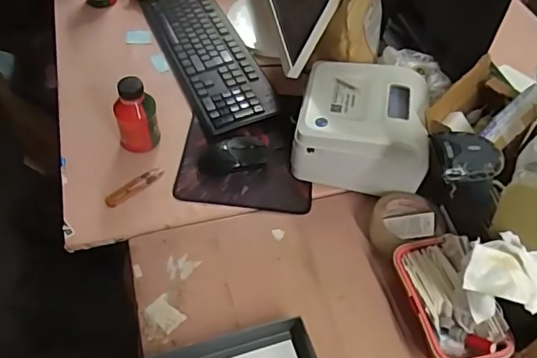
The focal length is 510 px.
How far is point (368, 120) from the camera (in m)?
0.740
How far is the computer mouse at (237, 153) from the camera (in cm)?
84.6
